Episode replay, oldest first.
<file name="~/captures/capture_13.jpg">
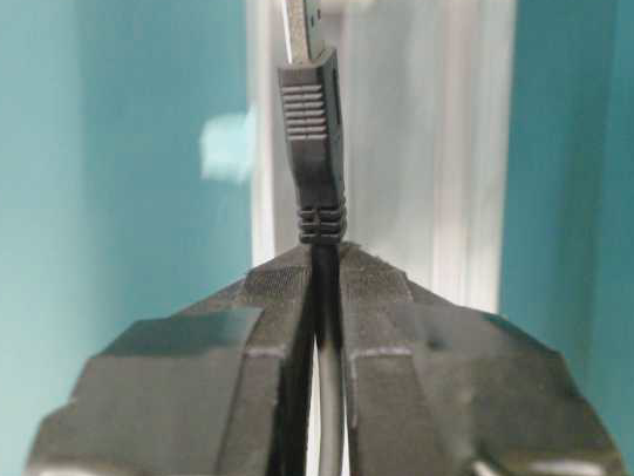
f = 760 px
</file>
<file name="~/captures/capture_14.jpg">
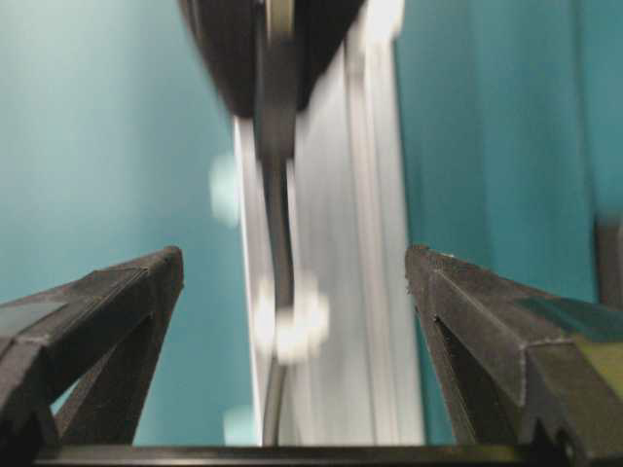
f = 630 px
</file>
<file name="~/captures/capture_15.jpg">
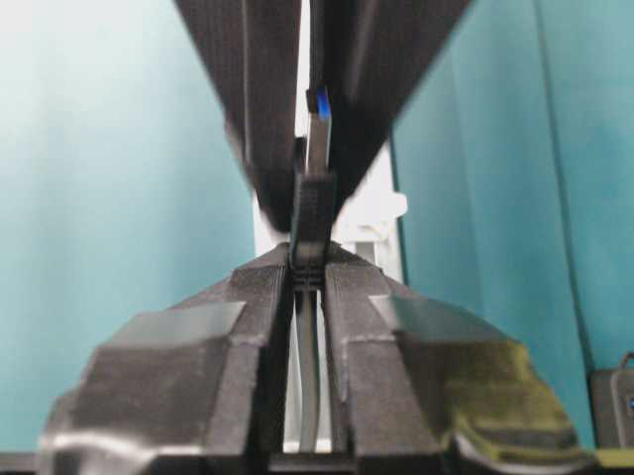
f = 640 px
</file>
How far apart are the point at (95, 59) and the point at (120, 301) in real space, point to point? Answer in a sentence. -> The estimated distance from the point at (120, 301) to the point at (95, 59) is 10.9 centimetres.
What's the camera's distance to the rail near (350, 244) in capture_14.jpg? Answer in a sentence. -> From where the picture was taken, the rail near (350, 244) in capture_14.jpg is about 24.2 centimetres away.
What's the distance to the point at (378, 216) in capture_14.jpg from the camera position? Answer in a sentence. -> The camera is separated from the point at (378, 216) in capture_14.jpg by 24.3 centimetres.
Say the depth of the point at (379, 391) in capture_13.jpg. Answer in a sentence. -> The camera is separated from the point at (379, 391) in capture_13.jpg by 7.4 centimetres.
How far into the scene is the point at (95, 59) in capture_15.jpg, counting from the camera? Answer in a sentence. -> The point at (95, 59) in capture_15.jpg is at a depth of 28.6 centimetres.
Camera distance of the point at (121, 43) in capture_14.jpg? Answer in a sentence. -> From the lens, the point at (121, 43) in capture_14.jpg is about 25.6 centimetres away.
